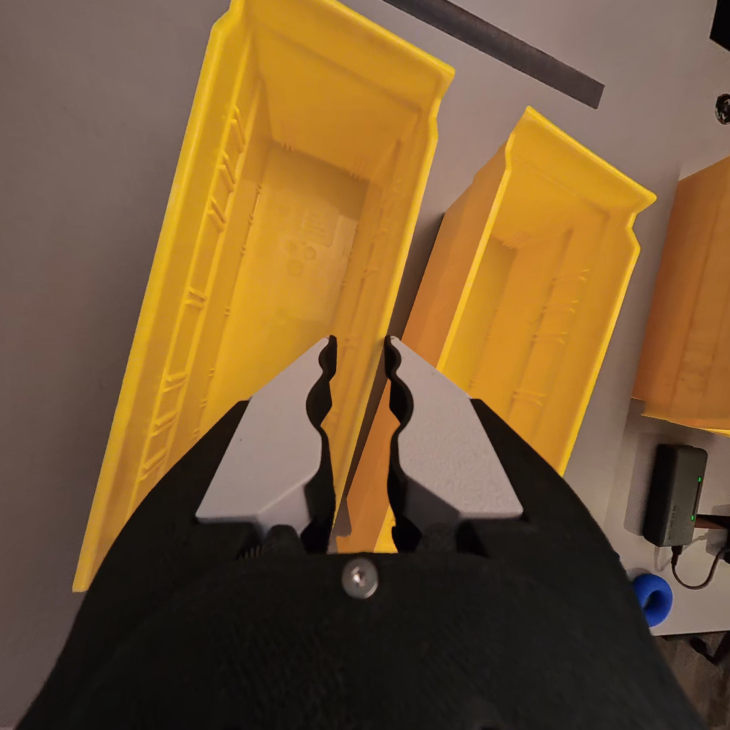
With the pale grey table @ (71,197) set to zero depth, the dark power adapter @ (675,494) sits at 18.5cm.
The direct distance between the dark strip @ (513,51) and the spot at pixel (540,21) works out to 4.0cm.
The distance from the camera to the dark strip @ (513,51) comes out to 27.0cm.
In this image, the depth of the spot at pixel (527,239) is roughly 26.6cm.
